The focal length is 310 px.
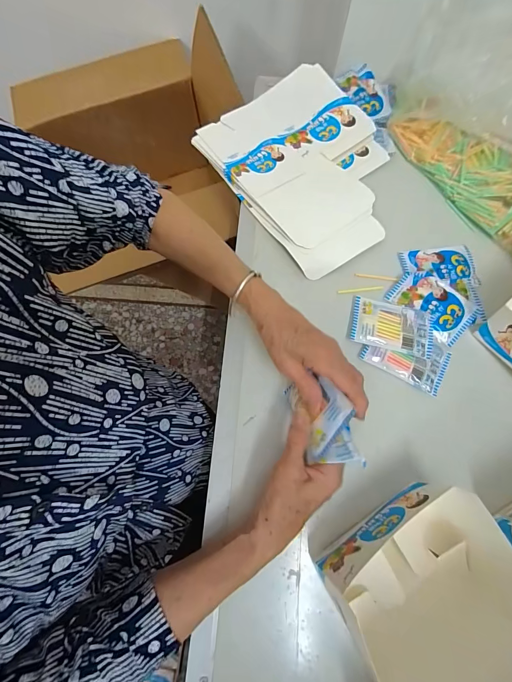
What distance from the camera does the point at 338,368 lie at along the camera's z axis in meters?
0.293

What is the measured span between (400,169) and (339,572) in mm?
552

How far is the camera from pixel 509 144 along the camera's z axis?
44.6cm

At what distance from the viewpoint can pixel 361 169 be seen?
0.496m

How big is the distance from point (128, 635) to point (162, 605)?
0.099ft

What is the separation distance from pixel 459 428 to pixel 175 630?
0.372m

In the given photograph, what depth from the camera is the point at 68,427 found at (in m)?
0.237

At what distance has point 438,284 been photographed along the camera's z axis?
0.421 m

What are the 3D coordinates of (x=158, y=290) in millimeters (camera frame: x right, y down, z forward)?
(-353, -181, 1135)

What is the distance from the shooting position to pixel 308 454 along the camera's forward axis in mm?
306

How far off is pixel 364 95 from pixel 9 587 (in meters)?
0.750

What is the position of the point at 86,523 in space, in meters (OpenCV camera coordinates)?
(-0.137, 0.147, 0.253)

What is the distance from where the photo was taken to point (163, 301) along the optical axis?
112.9 centimetres

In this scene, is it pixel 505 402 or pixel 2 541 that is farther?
pixel 505 402

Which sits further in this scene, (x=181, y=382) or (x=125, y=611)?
(x=181, y=382)

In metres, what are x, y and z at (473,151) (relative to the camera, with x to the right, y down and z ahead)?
(0.329, -0.287, 0.475)

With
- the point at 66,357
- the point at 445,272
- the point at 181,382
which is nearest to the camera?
the point at 66,357

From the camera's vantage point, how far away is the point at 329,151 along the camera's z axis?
49.8 cm

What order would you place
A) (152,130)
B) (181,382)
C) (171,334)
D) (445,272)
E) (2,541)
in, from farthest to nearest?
1. (171,334)
2. (152,130)
3. (181,382)
4. (445,272)
5. (2,541)

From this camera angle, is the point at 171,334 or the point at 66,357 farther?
the point at 171,334

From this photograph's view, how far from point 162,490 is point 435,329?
0.398 metres

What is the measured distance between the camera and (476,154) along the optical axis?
47.4 centimetres

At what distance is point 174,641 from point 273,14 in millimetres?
1313
